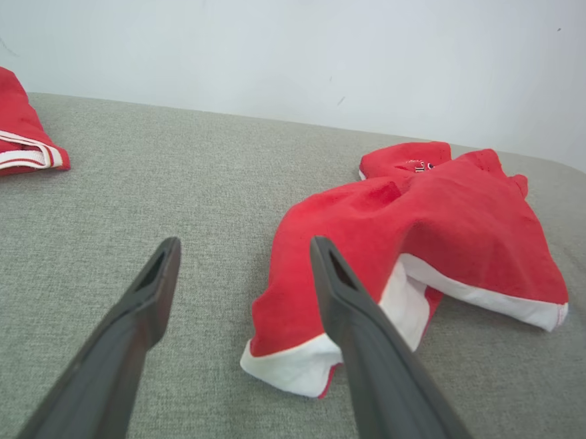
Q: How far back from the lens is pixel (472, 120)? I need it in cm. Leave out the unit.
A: 71.3
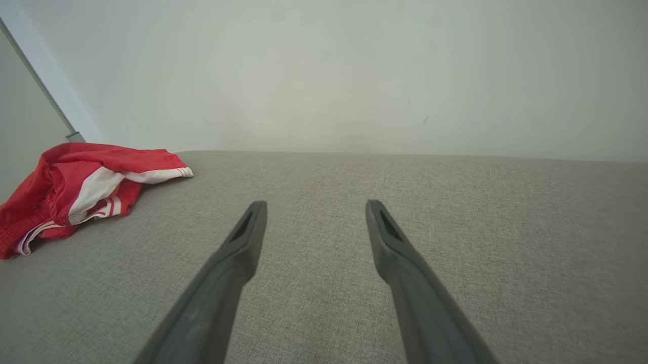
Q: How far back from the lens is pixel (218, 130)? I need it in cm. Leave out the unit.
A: 66.5
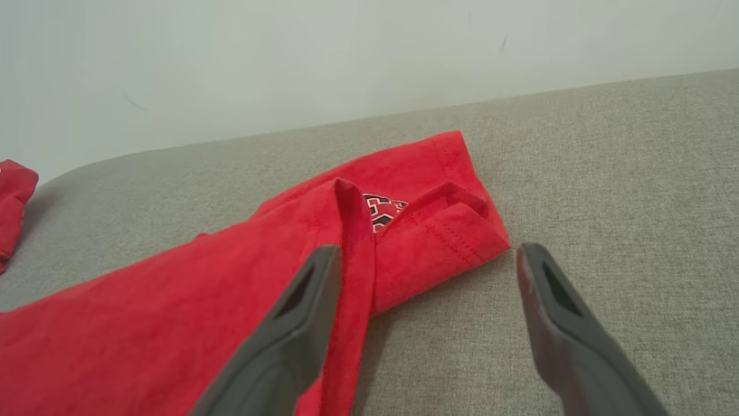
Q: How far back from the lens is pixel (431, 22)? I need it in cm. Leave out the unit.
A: 49.4
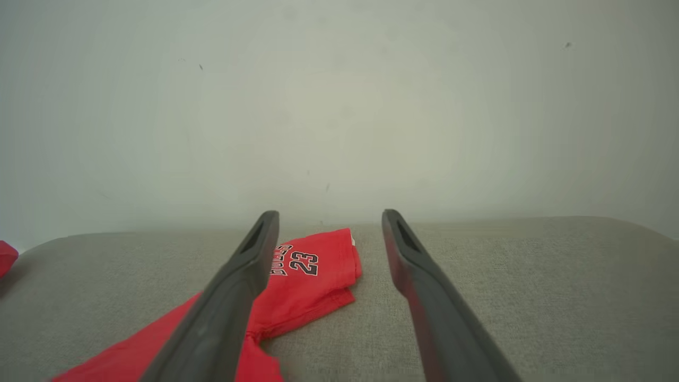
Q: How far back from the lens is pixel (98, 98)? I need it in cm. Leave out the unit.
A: 47.3
